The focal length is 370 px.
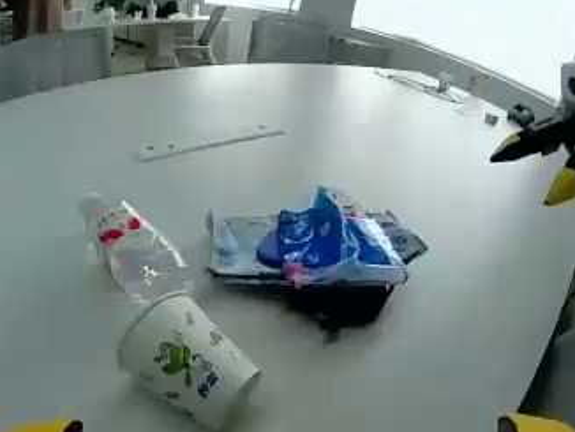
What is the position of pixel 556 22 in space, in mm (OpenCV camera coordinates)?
(1684, -1309, 1659)

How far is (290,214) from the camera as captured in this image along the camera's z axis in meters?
0.41

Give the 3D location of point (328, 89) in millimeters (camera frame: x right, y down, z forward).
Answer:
(128, -401, 1114)

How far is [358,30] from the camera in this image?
108.70 inches

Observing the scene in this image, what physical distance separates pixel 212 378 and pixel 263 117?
64.7 centimetres

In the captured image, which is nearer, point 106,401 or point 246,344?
point 106,401

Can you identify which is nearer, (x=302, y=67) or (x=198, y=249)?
(x=198, y=249)

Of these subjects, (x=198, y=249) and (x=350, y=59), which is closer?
(x=198, y=249)

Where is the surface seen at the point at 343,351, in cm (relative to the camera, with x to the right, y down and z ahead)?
(4.8, 11.6, 30.2)

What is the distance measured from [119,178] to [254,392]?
0.36 m

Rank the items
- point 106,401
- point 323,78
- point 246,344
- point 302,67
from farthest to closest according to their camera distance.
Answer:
point 302,67 → point 323,78 → point 246,344 → point 106,401

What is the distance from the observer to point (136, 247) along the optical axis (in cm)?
29.7

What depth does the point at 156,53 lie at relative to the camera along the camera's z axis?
359.7 cm

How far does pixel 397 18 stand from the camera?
99.54 inches

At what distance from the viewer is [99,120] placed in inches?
26.37

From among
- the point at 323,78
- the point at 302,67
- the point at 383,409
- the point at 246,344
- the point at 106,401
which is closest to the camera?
the point at 106,401

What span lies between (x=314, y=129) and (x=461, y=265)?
43.4 centimetres

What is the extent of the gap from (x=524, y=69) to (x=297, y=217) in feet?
7.88

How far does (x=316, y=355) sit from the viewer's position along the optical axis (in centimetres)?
29.5

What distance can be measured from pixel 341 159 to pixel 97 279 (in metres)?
0.45

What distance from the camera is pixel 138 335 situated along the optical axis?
0.22m

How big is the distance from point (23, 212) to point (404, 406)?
48.6 centimetres

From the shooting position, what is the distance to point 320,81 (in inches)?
47.03
